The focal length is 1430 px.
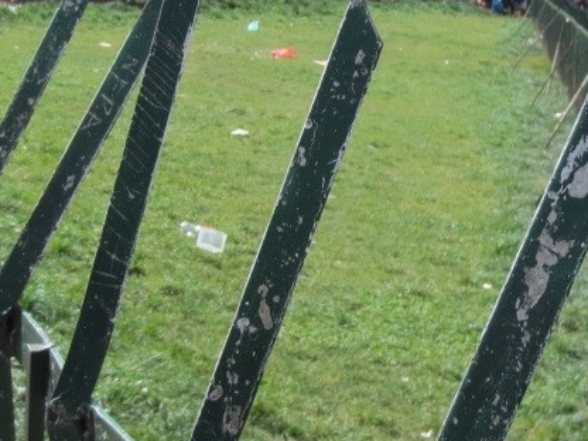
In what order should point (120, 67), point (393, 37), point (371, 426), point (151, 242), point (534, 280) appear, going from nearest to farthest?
point (534, 280) → point (120, 67) → point (371, 426) → point (151, 242) → point (393, 37)

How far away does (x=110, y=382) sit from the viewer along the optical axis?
484 centimetres

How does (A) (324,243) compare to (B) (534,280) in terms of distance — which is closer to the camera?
(B) (534,280)

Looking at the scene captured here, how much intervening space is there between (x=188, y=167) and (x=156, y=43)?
794cm

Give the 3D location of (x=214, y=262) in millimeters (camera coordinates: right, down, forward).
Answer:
(-389, 201, 6968)

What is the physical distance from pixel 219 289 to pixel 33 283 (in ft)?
3.16

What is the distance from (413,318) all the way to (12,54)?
9.23 metres

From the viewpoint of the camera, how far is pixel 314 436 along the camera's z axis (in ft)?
16.1

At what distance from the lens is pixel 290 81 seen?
15827mm

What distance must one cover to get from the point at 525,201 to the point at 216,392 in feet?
28.5

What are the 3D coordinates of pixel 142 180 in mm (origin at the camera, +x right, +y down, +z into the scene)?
(-161, -43, 1508)

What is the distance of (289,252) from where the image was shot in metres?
1.24

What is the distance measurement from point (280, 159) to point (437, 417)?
5.13 m

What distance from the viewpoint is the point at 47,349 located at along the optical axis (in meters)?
1.60

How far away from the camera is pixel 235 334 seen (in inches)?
50.5

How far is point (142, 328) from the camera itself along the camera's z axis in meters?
5.67

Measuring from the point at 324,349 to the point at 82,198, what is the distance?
7.63 feet

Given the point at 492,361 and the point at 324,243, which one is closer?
the point at 492,361

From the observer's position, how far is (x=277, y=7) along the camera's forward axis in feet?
91.5

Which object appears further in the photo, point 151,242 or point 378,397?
point 151,242

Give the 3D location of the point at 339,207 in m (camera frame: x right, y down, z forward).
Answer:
(0.29, -0.09, 9.03)

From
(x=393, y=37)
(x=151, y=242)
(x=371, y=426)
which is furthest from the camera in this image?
(x=393, y=37)

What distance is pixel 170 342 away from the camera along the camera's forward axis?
5.52 metres
